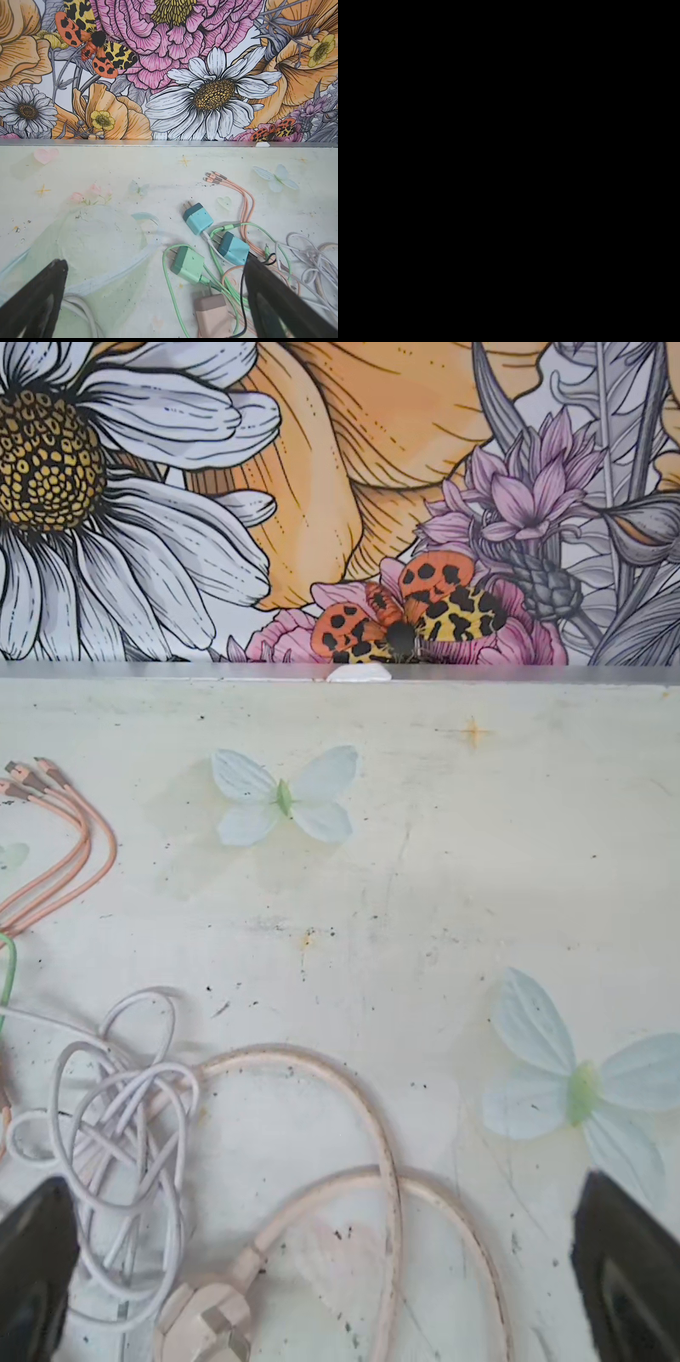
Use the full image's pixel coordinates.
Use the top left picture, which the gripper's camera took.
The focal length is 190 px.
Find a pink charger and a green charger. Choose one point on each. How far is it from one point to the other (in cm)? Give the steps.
Pink charger: pixel (211, 312), depth ≈ 26.4 cm
Green charger: pixel (186, 265), depth ≈ 30.6 cm
Difference across the image ≈ 5.0 cm
Depth difference = 30.6 - 26.4 = 4.2 cm
Distance = sqrt(difference across the image^2 + depth difference^2) = sqrt(5.0^2 + 4.2^2) = 6.5 cm
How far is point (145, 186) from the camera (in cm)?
42.7
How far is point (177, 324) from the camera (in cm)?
27.7
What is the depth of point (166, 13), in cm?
35.0
